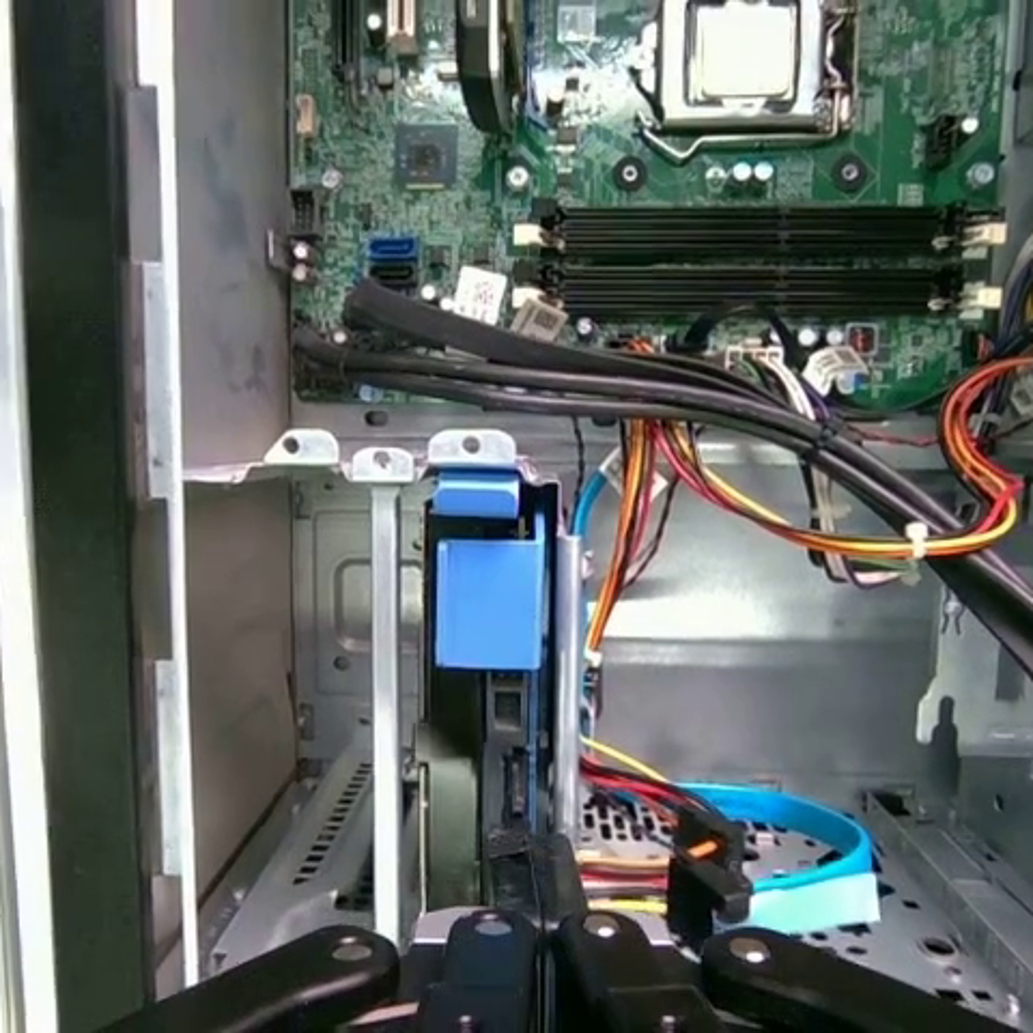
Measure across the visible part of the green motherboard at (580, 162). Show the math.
Physical size: about 24.4 cm
Edge pixels: (291, 162), (999, 162)
Apparent size = 999 - 291 = 708 px
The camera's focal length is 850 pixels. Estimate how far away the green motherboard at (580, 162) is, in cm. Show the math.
Distance = focal length * physical size / apparent size = 850 * 24.4 / 708 = 29.3 cm
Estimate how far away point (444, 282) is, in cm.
30.2
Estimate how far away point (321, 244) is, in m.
0.30
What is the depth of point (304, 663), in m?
0.33
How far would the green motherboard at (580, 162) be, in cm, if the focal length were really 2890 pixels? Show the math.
Distance = focal length * physical size / apparent size = 2890 * 24.4 / 708 = 99.6 cm
